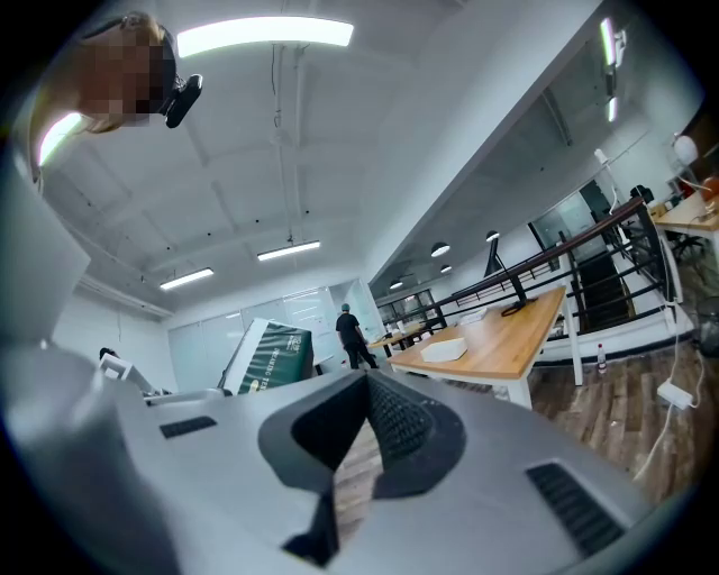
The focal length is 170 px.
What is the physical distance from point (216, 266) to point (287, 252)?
7.617 ft

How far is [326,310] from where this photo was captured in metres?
3.954

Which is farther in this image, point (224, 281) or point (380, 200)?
point (224, 281)

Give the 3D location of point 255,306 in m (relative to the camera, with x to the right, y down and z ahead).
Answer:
(-2.553, 0.497, 3.593)

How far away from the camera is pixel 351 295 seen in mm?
4459

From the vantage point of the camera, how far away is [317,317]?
3862mm

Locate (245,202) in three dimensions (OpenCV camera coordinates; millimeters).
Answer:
(-2152, -1497, 2543)

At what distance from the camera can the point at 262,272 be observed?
12.680 ft

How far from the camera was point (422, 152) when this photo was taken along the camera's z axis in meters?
1.788

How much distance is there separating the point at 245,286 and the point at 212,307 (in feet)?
3.271

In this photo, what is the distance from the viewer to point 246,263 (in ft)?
12.494

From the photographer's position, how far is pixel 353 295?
4.470 m

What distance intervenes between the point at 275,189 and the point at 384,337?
315.2cm

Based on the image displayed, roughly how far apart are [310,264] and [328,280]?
0.627m

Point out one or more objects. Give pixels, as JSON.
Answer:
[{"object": "packet", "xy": [271, 356]}]

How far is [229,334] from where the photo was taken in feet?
10.765

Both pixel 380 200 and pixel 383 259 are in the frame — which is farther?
pixel 383 259
